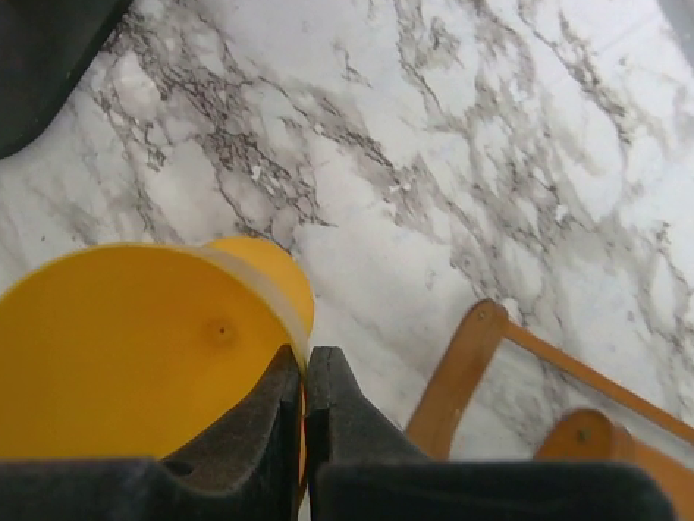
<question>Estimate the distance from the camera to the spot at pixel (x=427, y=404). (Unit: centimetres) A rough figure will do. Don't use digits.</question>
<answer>Thirty-six centimetres</answer>
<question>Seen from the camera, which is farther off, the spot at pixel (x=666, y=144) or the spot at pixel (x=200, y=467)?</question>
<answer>The spot at pixel (x=666, y=144)</answer>
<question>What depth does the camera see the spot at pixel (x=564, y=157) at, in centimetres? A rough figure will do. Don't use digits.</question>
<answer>Forty centimetres</answer>
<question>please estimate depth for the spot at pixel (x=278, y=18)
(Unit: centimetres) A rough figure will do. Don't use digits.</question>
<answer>Thirty-five centimetres</answer>
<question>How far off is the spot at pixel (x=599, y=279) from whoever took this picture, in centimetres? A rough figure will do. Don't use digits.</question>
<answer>Forty centimetres</answer>
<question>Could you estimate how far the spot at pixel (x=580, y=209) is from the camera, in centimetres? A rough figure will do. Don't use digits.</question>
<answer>Forty centimetres</answer>
